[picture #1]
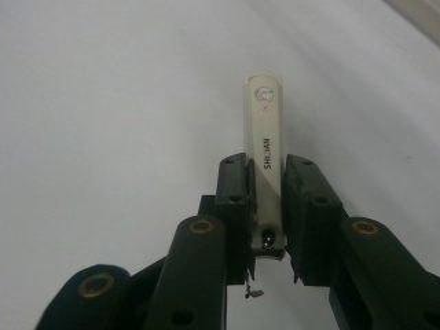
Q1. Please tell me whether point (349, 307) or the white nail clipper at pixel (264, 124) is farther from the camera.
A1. white nail clipper at pixel (264, 124)

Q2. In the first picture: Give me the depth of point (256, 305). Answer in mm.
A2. 141

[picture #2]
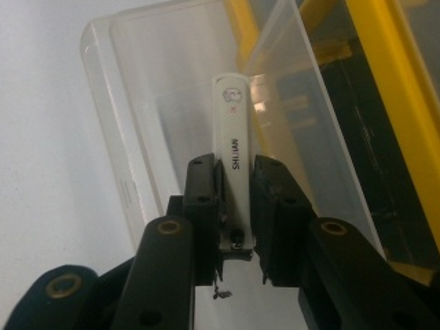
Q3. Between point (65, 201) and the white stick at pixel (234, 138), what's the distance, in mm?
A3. 139

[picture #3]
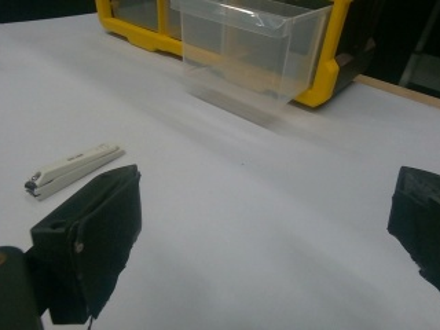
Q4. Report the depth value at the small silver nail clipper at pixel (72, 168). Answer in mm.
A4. 215

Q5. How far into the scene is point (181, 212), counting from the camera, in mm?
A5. 199

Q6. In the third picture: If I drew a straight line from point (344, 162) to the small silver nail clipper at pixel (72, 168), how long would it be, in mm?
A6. 215

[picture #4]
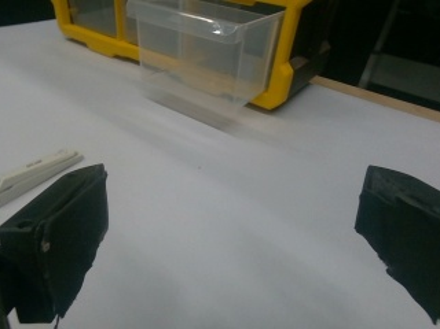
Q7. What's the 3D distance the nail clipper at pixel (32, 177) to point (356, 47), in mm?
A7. 1697

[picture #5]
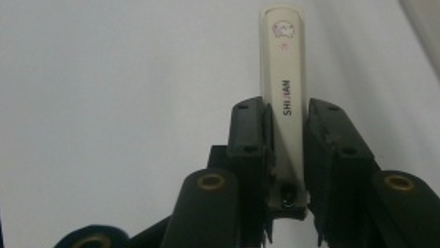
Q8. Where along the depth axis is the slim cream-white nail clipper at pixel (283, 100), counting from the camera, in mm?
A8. 90

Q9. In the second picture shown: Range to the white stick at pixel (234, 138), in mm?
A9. 92

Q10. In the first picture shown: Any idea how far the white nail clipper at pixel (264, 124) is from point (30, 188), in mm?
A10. 137

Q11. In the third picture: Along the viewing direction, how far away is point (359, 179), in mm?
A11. 236

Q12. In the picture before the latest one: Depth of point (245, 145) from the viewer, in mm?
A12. 283

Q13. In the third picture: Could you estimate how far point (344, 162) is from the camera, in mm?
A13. 253

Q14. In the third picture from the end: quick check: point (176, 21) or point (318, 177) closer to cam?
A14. point (318, 177)

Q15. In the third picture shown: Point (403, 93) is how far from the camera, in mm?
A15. 435

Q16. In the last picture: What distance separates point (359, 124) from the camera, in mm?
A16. 223

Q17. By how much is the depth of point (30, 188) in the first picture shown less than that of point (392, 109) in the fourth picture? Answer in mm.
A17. 230

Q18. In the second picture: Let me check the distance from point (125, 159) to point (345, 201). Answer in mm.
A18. 83

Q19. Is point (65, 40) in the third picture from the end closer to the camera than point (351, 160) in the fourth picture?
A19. no

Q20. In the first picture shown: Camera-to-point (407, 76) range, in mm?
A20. 161

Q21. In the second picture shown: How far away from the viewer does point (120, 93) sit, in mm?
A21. 95

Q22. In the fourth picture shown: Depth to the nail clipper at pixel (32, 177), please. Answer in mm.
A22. 207

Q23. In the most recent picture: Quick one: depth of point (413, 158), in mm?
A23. 217

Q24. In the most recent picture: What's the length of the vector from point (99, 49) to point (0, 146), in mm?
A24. 86

